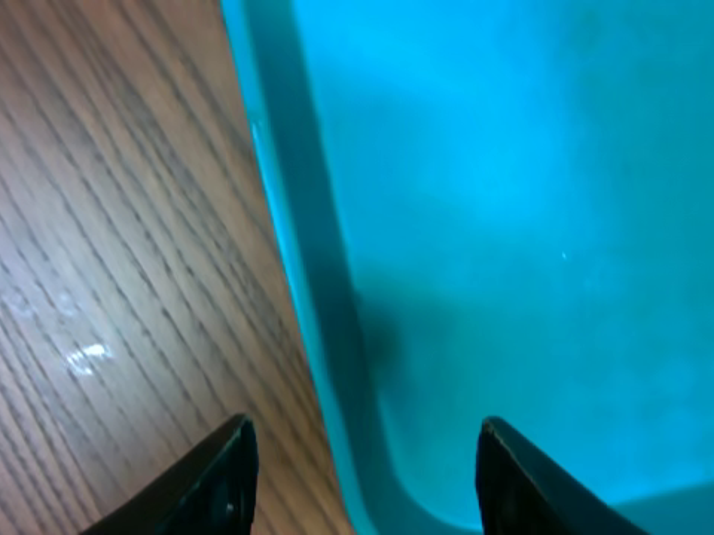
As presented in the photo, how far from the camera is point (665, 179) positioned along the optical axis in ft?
0.452

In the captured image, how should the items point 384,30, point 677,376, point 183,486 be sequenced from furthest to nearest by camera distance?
point 677,376 > point 384,30 > point 183,486

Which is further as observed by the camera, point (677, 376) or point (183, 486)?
point (677, 376)

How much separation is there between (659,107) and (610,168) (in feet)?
0.070

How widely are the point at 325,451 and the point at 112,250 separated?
3.38 inches

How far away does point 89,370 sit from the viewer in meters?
0.141

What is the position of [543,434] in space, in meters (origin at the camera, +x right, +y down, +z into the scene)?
(0.059, 0.053, 0.151)

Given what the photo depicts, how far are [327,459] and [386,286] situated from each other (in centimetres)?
5.8

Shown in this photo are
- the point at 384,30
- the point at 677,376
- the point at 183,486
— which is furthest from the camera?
the point at 677,376

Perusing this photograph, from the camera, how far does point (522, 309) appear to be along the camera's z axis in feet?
0.470

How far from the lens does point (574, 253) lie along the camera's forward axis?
141 mm

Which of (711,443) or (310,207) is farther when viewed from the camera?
(711,443)

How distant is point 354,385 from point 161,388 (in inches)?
2.25

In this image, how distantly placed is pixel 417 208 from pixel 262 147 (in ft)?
0.150

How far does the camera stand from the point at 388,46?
12.9cm

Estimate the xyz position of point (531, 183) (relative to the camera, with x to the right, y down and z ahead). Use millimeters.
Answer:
(50, -24, 137)

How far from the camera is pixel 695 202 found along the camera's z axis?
0.457 feet

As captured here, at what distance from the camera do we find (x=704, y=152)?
5.38 inches

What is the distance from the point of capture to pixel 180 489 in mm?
64

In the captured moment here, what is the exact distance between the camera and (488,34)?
5.06 inches

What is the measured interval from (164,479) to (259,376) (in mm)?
76

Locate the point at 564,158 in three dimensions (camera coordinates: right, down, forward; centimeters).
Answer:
(5.9, -3.1, 13.6)
